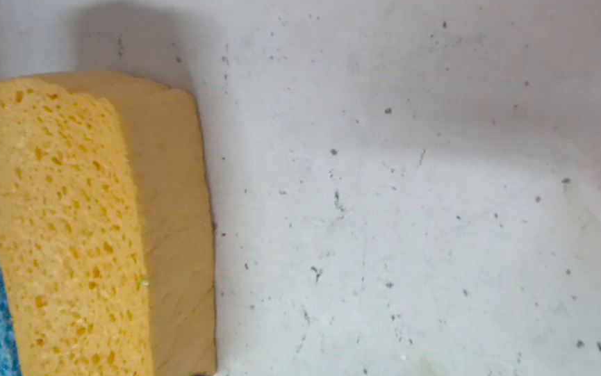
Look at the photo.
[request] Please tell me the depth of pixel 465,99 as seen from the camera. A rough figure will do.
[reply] Seen from the camera, pixel 465,99 lies at a depth of 12 cm.
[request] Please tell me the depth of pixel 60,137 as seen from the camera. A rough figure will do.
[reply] Seen from the camera, pixel 60,137 lies at a depth of 16 cm.
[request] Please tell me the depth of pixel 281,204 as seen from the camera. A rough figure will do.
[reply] Seen from the camera, pixel 281,204 lies at a depth of 17 cm.
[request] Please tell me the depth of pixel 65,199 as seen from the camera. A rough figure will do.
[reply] Seen from the camera, pixel 65,199 lies at a depth of 17 cm.
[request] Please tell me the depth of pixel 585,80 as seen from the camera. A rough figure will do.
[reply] Seen from the camera, pixel 585,80 lies at a depth of 11 cm.
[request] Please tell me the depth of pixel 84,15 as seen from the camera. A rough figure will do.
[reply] Seen from the camera, pixel 84,15 lies at a depth of 20 cm.
